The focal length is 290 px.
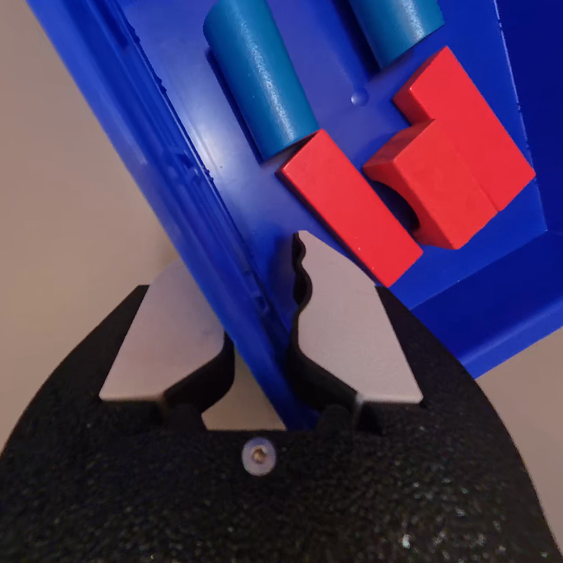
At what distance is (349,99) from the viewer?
0.149m

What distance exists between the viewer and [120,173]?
135 millimetres

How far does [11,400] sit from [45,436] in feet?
0.479

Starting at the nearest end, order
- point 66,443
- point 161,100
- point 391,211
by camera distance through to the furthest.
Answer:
1. point 66,443
2. point 161,100
3. point 391,211

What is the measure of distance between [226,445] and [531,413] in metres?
0.296

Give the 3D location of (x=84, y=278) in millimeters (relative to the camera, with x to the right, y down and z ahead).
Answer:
(-105, -3, 145)

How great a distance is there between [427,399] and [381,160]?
0.386ft

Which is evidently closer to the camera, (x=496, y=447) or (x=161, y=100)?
(x=496, y=447)

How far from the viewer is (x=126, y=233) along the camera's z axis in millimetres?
144

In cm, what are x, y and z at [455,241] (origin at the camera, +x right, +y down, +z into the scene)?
(8.8, -2.2, 15.3)

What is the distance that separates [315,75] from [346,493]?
0.553 feet

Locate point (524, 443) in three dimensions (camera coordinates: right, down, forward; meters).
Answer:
(0.193, 0.127, 0.259)

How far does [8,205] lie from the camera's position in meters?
0.127

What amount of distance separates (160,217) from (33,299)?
0.132 m

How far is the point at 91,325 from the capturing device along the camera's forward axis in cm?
15.2

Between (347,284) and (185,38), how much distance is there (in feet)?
0.446

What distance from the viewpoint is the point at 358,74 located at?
147mm

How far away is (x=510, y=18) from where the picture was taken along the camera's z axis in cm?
15.2

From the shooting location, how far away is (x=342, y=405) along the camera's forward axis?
0.068 metres

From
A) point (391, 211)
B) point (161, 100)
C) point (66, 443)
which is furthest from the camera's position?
point (391, 211)

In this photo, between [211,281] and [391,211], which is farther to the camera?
[391,211]

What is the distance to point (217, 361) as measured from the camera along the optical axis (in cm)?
7.1
